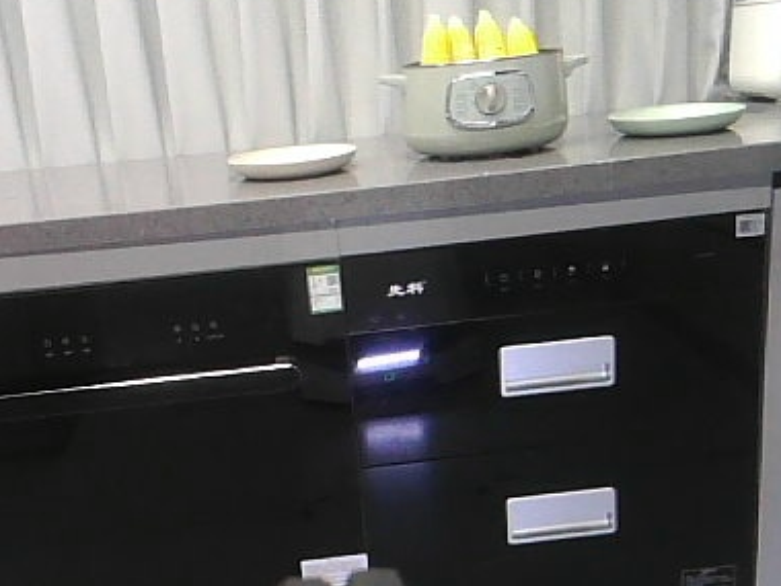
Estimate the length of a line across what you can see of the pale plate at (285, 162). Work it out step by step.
Actual size ≈ 17.9 cm
Endpoints: (229, 162), (350, 162)
Size in the image = 350 - 229 = 121 px
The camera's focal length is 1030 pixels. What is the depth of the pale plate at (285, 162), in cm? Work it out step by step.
Distance = focal length * actual size / size in the image = 1030 * 17.9 / 121 = 152.4 cm
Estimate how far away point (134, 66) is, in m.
1.86
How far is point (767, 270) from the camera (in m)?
1.42
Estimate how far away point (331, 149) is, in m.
1.57
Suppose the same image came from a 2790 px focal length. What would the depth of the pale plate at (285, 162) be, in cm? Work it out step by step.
Distance = focal length * actual size / size in the image = 2790 * 17.9 / 121 = 412.7 cm
